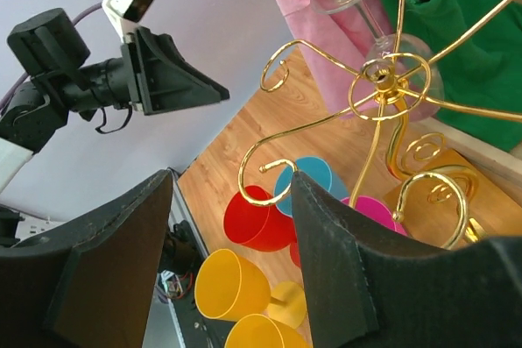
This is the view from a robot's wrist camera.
Prompt: How close are the fingertips to the blue bowl located at <313, 166>, distance-wise in cm? No need to be exact.
Response: 32 centimetres

